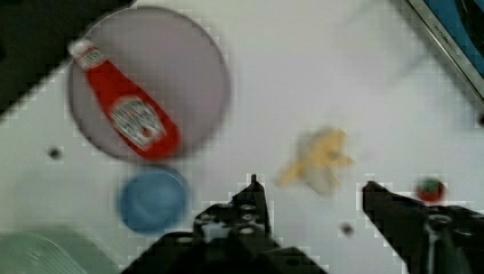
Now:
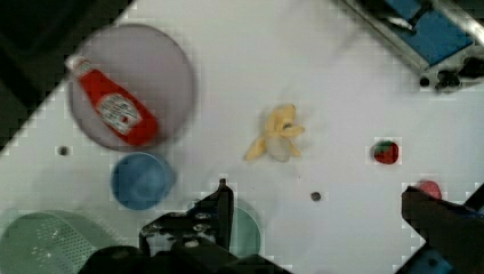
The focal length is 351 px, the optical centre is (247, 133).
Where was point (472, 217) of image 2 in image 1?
on the gripper
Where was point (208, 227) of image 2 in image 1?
on the gripper
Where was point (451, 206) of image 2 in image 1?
on the gripper
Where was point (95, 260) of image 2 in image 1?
on the gripper
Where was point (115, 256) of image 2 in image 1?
on the gripper
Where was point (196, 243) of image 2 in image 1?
on the gripper
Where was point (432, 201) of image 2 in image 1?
on the gripper
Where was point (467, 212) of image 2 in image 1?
on the gripper
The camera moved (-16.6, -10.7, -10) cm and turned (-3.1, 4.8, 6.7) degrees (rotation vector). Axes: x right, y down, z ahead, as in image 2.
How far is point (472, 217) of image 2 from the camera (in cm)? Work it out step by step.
Match in image 1: it moves with the camera, so can't triangulate
Depth by eye ≈ 12.5 cm
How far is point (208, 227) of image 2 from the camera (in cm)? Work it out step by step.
Match in image 1: it moves with the camera, so can't triangulate
Depth by eye ≈ 11.5 cm
